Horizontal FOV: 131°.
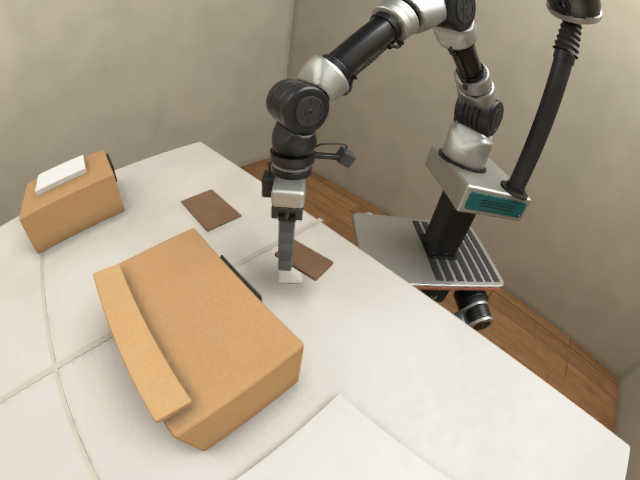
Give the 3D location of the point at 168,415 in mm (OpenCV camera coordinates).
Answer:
(-158, 184, 221)

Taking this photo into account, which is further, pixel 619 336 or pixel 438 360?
pixel 619 336

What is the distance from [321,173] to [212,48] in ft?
4.703

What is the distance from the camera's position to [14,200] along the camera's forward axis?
1.022 meters

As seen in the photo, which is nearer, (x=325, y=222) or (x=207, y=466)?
(x=207, y=466)

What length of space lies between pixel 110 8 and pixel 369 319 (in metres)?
2.098

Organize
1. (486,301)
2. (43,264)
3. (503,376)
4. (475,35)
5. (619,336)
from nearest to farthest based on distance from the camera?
(475,35) < (503,376) < (43,264) < (486,301) < (619,336)

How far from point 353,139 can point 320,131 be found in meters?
0.356

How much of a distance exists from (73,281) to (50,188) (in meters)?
0.315

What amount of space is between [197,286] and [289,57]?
2.432 m

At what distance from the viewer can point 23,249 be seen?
1.657 ft

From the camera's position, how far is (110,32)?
101.8 cm

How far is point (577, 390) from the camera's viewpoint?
3.336 ft

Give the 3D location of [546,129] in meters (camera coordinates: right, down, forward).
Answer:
(0.550, -0.268, 0.482)

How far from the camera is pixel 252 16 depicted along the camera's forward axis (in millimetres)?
1639

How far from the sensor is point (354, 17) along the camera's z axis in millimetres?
1540

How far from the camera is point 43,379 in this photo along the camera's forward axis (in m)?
0.295

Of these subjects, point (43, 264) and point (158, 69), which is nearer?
point (43, 264)

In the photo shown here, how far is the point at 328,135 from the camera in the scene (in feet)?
7.311

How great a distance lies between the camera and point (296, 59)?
2.075 metres

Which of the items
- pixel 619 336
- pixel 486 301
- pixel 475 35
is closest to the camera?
pixel 475 35

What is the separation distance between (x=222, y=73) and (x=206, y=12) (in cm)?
52.0

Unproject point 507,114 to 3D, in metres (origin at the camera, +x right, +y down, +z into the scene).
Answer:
(1.052, -0.704, 1.207)
